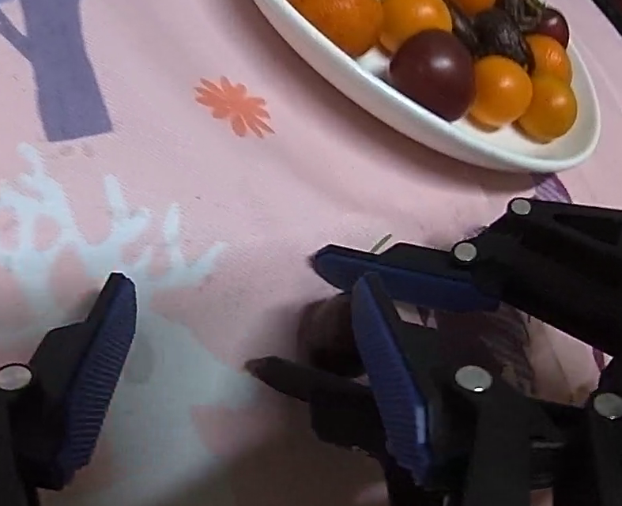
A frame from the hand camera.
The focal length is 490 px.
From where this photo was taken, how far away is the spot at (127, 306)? 0.117 meters
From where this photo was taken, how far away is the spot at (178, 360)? 0.137 meters
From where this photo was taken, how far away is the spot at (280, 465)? 0.138 meters
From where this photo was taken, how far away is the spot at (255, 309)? 0.153 meters
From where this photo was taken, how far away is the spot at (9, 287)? 0.120 meters
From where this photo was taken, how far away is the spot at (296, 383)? 0.135 meters
